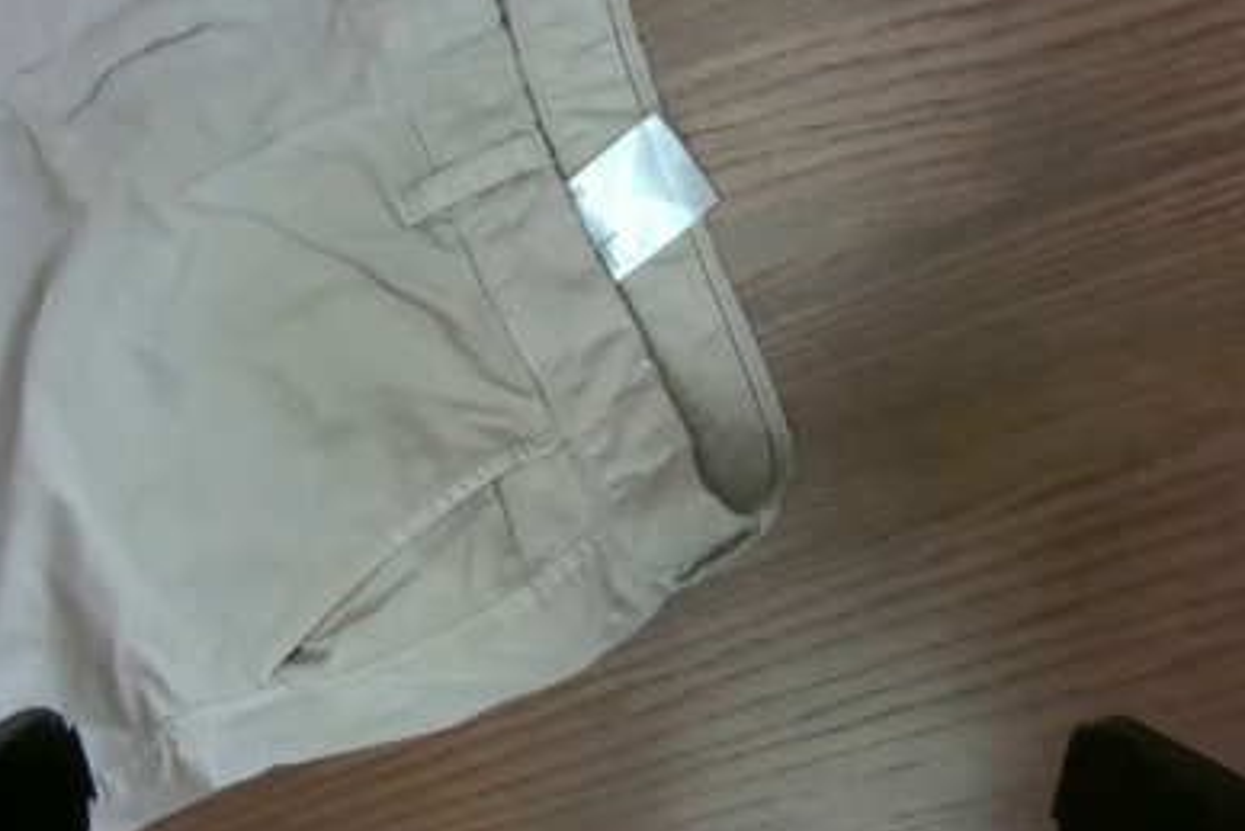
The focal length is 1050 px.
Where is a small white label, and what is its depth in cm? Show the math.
Pixel: (640, 187)
Endpoints: (588, 233), (691, 156)
Apparent size = sqrt((691 - 588)^2 + (233 - 156)^2) = 129 px
Actual size ≈ 4.3 cm
Distance = focal length * actual size / apparent size = 1050 * 4.3 / 129 = 35.0 cm
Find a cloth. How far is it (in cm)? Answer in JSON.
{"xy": [126, 399], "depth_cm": 40.3}
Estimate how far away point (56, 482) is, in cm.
41.4
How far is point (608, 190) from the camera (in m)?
0.357
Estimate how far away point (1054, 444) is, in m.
0.337
